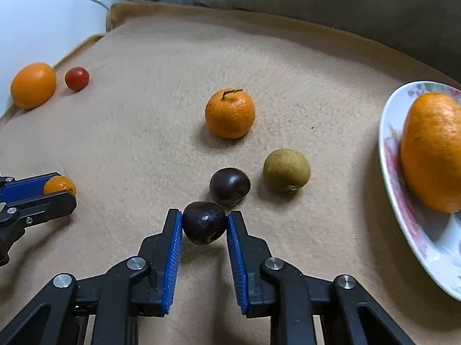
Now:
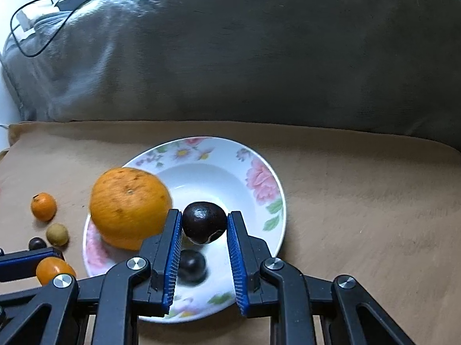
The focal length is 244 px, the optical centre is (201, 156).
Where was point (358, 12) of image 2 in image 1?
out of view
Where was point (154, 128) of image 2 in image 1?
[390, 55]
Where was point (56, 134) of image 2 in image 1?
[201, 22]
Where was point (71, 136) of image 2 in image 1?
[236, 27]
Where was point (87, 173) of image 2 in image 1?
[296, 79]
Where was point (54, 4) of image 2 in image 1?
out of view
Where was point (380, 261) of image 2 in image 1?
out of view
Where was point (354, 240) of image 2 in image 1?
out of view
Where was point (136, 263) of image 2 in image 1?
on the gripper
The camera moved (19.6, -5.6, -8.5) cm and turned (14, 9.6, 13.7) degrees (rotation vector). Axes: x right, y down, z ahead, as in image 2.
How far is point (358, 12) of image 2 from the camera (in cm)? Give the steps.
Same point in image 1: out of view, so can't triangulate
Depth by eye ≈ 14.1 cm
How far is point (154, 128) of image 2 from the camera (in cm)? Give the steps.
Same point in image 1: (390, 55)
Lens distortion: too large to triangulate
Depth by eye ≈ 31.2 cm
